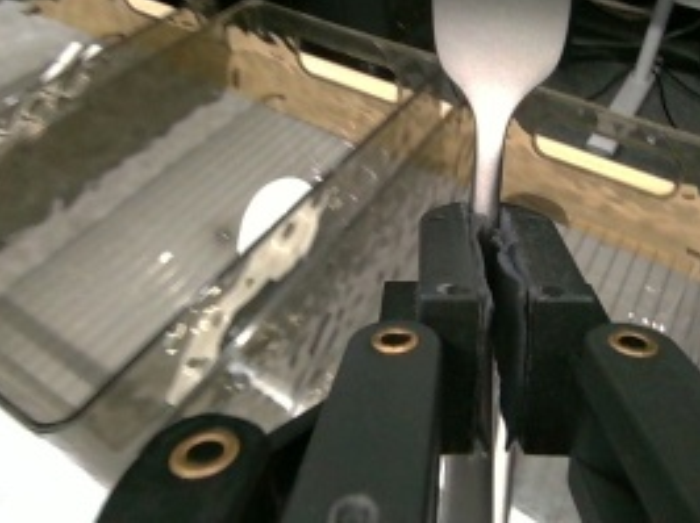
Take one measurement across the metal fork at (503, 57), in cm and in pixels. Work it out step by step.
Actual size ≈ 1.8 cm
Edges: (440, 57), (559, 57)
Size in pixels = 559 - 440 = 119 px
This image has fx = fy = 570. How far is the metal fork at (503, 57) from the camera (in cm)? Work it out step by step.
Distance from the camera = focal length · actual size / size in pixels = 570 · 1.8 / 119 = 8.6 cm
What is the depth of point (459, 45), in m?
0.088
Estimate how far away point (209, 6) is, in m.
0.407
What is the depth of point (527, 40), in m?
0.087
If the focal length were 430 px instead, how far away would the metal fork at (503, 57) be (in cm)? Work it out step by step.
Distance from the camera = focal length · actual size / size in pixels = 430 · 1.8 / 119 = 6.5 cm
